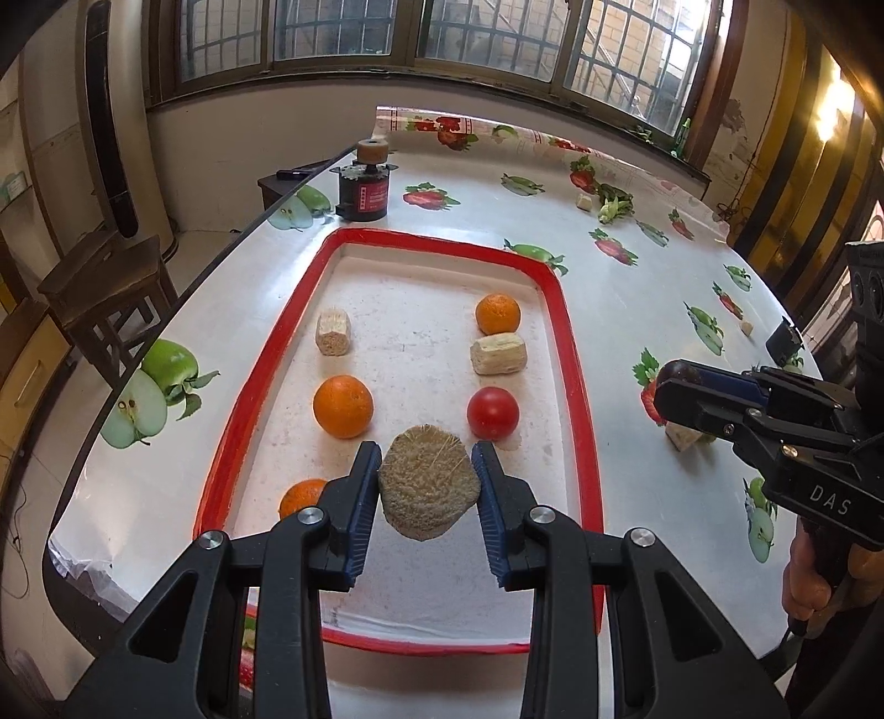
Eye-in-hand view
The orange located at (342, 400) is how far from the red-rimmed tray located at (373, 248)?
approximately 17.8 centimeters

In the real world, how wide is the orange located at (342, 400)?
approximately 3.5 centimeters

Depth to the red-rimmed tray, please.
approximately 30.5 centimeters

